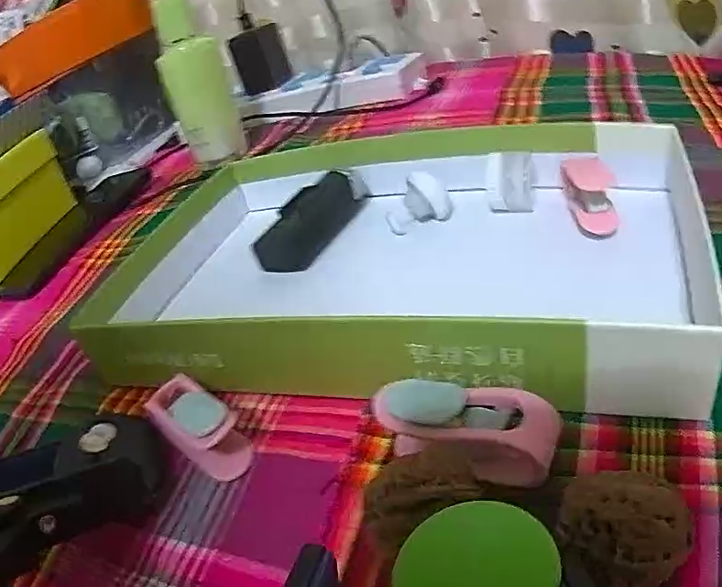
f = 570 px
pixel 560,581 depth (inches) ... 3.5
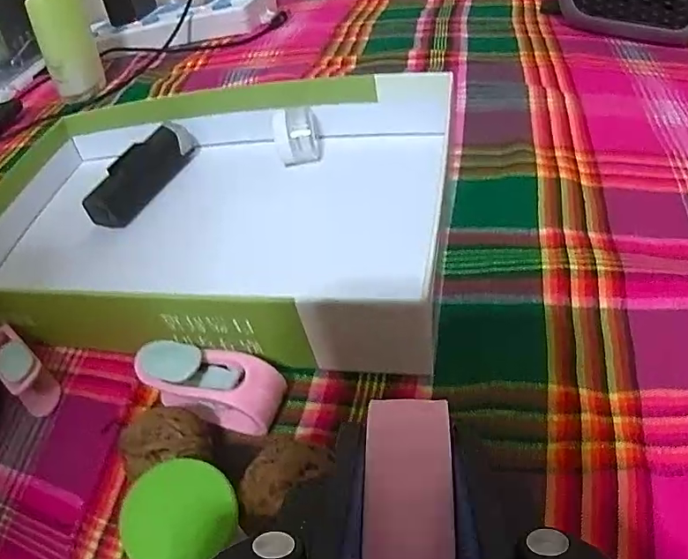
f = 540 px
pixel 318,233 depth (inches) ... 9.0
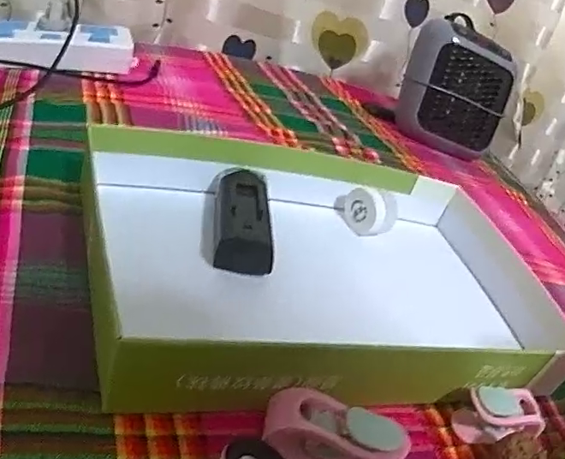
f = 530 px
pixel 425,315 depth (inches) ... 10.7
